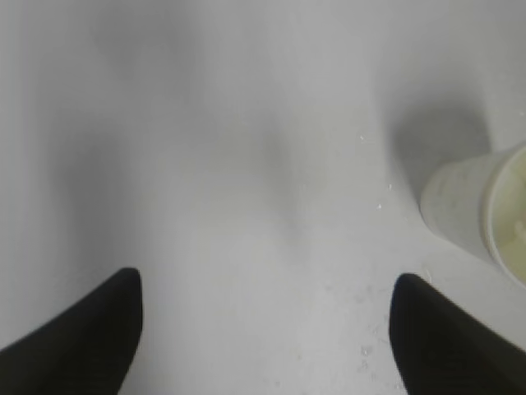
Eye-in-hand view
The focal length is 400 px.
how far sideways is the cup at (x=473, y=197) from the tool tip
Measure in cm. Right by 10 cm
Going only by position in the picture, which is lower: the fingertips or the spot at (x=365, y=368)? The spot at (x=365, y=368)
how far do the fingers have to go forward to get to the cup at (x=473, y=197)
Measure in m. 0.08 m
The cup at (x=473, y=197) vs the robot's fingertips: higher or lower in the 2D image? Higher
